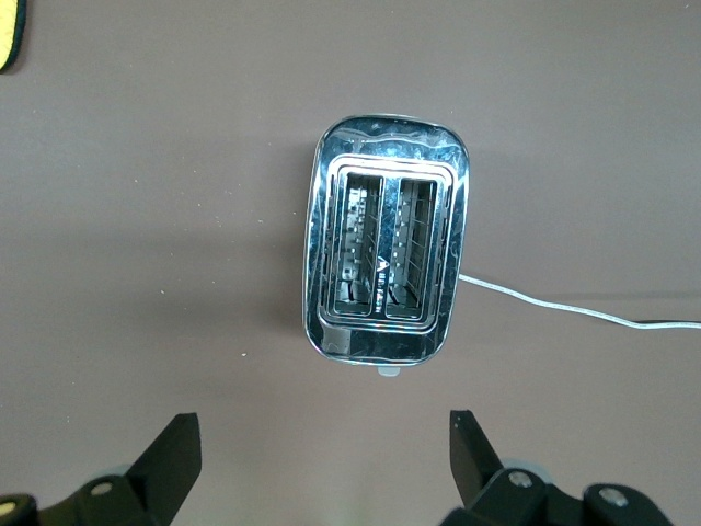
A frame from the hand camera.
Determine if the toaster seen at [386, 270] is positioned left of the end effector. No
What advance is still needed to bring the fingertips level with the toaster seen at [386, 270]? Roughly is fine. Roughly 26 cm
